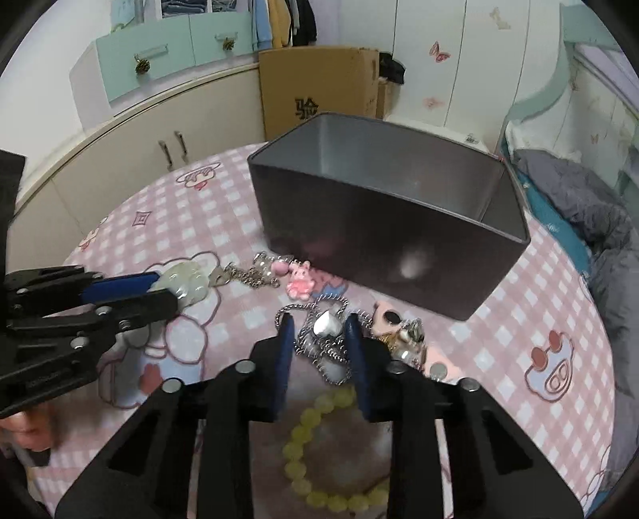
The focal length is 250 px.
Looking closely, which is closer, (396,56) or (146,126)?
(146,126)

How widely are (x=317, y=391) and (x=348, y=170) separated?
0.167 meters

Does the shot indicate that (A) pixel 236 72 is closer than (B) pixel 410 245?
No

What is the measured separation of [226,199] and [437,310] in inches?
7.50

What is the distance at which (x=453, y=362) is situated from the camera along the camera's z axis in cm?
11.2

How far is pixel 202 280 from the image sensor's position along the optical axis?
0.150 meters

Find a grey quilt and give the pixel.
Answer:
[578, 191]

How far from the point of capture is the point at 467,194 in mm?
159

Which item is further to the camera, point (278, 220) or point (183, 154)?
point (183, 154)

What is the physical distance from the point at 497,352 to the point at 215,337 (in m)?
0.166

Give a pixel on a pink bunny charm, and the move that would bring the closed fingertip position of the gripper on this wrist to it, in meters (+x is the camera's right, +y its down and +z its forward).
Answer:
[300,281], offset (-0.012, -0.024, 0.015)

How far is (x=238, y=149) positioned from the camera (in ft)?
0.899

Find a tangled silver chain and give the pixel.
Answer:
(319,347)

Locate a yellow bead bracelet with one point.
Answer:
(297, 432)

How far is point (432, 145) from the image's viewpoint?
0.484 ft

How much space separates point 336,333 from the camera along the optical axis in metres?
0.123

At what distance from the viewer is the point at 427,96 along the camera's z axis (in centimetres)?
115.1

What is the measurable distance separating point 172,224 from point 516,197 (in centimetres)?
25.2

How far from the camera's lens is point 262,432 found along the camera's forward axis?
0.093 meters

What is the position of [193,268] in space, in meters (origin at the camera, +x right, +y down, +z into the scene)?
(-0.086, 0.006, 0.155)

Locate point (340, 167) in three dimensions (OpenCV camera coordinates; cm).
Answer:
(1.8, -7.8, 19.8)

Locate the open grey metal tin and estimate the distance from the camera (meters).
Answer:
(380, 239), 0.113 meters

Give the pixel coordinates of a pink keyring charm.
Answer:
[385,319]
